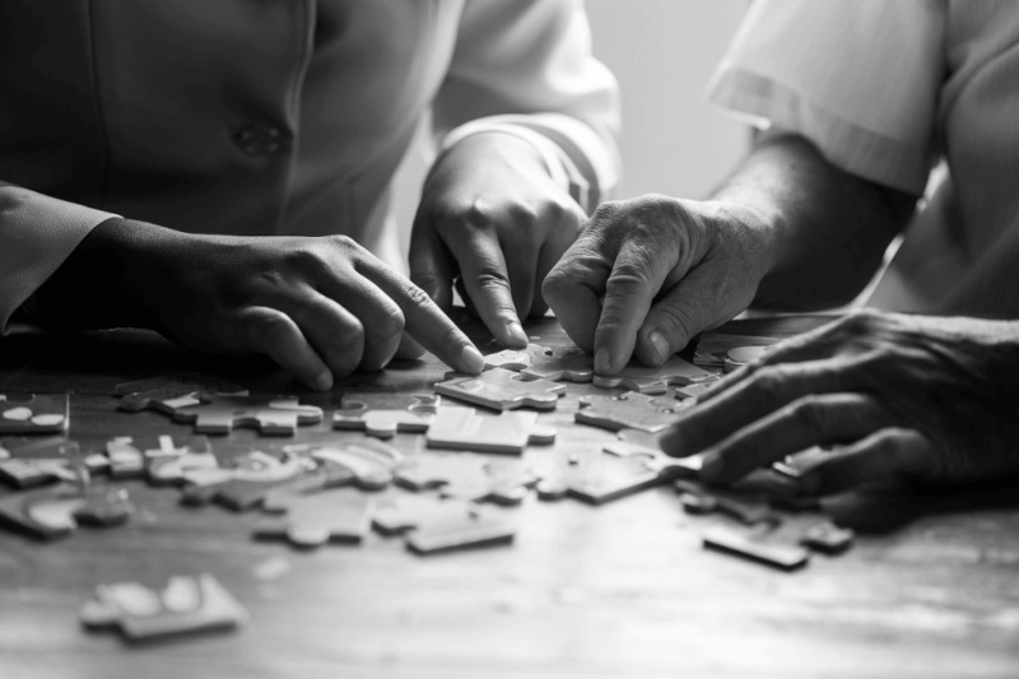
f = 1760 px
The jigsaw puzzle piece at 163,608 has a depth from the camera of 58.1 centimeters.
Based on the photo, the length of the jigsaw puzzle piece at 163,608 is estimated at 5.2 centimeters.
